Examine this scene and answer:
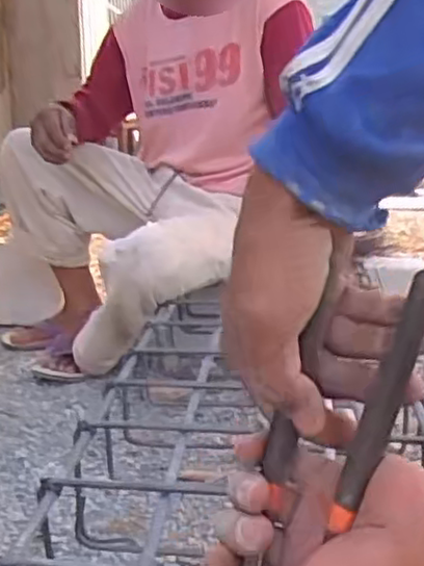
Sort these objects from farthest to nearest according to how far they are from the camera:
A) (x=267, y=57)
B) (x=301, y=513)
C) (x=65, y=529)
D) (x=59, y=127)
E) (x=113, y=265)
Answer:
(x=267, y=57) → (x=59, y=127) → (x=113, y=265) → (x=65, y=529) → (x=301, y=513)

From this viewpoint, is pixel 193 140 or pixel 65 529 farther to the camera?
pixel 193 140

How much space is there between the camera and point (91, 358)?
4.049 feet

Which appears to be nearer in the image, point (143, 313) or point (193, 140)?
point (143, 313)

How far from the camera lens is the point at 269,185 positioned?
1.037 ft

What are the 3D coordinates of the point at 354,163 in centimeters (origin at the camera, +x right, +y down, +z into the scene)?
(6.3, -5.2, 31.5)

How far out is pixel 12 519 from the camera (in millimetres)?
854

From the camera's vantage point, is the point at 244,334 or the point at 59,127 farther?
the point at 59,127

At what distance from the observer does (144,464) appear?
0.997 m

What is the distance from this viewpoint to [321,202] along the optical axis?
31.7 cm

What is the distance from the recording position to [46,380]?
130.0 cm

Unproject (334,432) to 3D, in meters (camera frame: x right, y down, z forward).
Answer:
(0.062, 0.076, 0.355)

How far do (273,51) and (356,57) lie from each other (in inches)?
41.78

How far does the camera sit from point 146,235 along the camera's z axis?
1.030 meters

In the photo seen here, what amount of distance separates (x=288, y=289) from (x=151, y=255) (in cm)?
70.7

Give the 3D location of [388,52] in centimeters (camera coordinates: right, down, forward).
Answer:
(7.2, -9.4, 29.7)

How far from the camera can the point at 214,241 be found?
3.662 ft

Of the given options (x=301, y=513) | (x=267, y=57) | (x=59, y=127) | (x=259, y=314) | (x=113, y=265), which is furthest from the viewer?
(x=267, y=57)

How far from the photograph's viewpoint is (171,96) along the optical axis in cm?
133.0

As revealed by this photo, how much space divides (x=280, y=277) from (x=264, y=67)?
3.580 ft

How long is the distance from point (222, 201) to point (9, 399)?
0.514m

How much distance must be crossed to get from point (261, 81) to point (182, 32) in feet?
0.555

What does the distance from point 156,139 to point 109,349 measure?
0.434 metres
